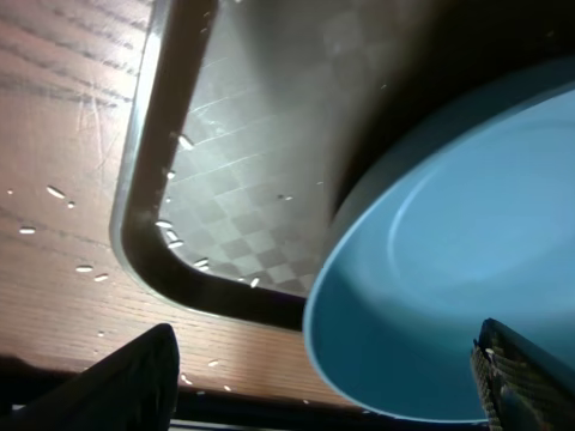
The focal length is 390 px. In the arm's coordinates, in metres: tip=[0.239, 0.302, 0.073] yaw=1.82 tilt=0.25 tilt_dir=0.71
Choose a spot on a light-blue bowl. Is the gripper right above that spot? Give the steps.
Light-blue bowl: at (524, 219)
Going straight down, the gripper lands at: (297, 175)
Error right in the picture ≈ 0.107 m
Error up in the picture ≈ -0.030 m
Picture right, in the arm's axes = (cos(yaw), sin(yaw)) = (cos(1.82), sin(1.82)) = (-0.247, 0.969)
Picture up, in the arm's axes = (-sin(yaw), cos(yaw)) = (-0.969, -0.247)
Move = error right × picture right + error up × picture up = 0.107 × (-0.247, 0.969) + (-0.030) × (-0.969, -0.247) = (0.003, 0.111) m
Goal = tip + move = (0.239, 0.302) + (0.003, 0.111) = (0.242, 0.413) m
Distance to move = √(0.003² + 0.111²) = 0.111 m
Lined up (within 0.02 m)? 0.111 ≥ 0.02, so no
